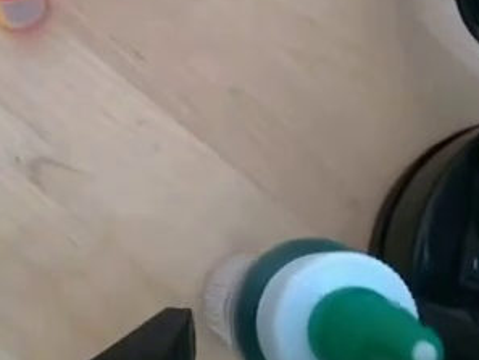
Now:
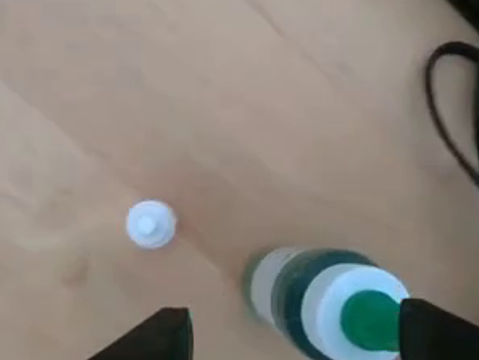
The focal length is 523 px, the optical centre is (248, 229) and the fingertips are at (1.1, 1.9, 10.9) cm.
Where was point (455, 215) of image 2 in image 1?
[390, 14]
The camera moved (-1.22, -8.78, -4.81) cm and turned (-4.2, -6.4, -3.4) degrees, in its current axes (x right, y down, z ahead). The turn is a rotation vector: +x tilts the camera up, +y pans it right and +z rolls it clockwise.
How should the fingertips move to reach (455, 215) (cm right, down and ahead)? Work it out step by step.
Match in image 1: (390, 14)
Lens distortion: small
Corrected for the turn = (390, 14) rotated by (4.2, 6.4, 3.4) degrees = (476, -31)
Shift in y = -31 − 215 = -246 px
Pixels from centre = -31 − 229 = -260 px
Depth = (focal length × move down − pixels from centre × move ahead) / shift = (523 × (-8.78) − (-260) × (-4.81)) / (-246) = (-4591.94 − 1250.6) / (-246) = -5842.54 / (-246) = 23.8 cm
Right of the camera = (x − centre x) × depth / focal length = (455 − 248) × 23.8 / 523 = 9.4 cm
Down from the camera = (y − centre y) × depth / focal length = (215 − 229) × 23.8 / 523 = -0.6 cm
From the fingertips = (right, down, depth) − fingertips = (9.4, -0.6, 23.8) − (1.1, 1.9, 10.9) = (8.3, -2.5, 12.9) cm
If I closed now, would that point be between the fingertips? no
